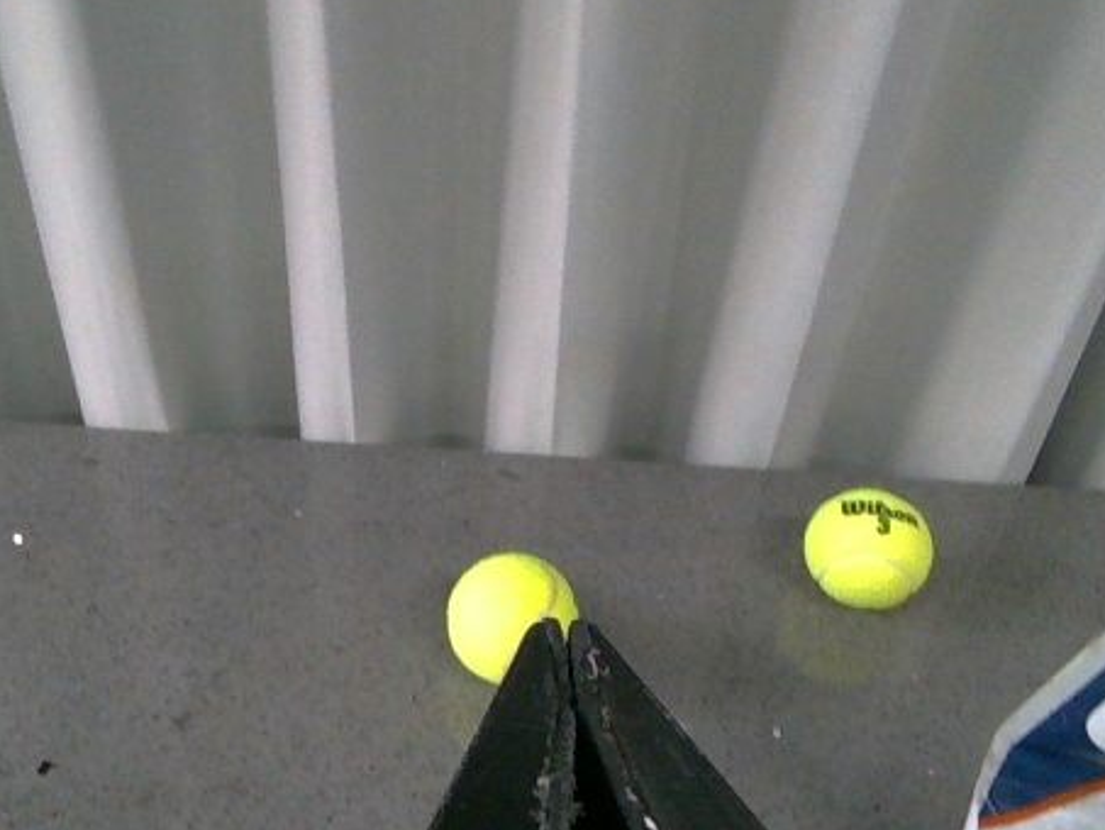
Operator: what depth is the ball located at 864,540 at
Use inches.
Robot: About 21.2 in from the camera.
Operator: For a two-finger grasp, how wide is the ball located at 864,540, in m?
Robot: roughly 0.068 m
